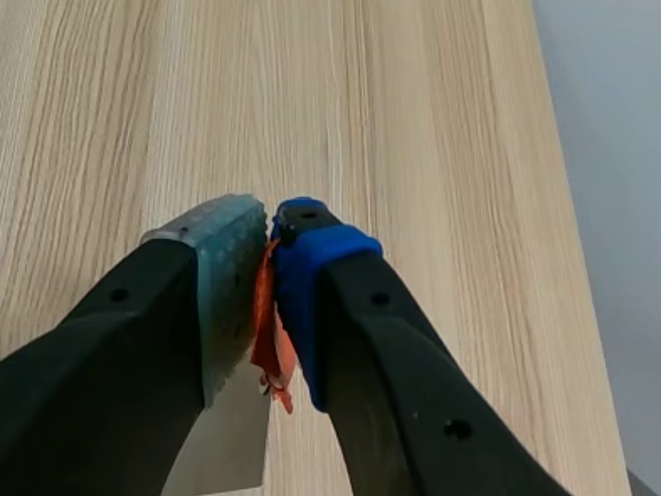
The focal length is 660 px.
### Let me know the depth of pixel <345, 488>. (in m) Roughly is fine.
0.44 metres.

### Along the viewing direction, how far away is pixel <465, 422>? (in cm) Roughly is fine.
7 centimetres.

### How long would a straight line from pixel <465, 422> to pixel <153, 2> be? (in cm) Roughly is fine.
50 centimetres.

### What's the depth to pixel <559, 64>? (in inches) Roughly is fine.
31 inches.

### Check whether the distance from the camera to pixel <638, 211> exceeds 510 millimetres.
Yes.

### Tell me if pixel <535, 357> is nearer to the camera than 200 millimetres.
No.

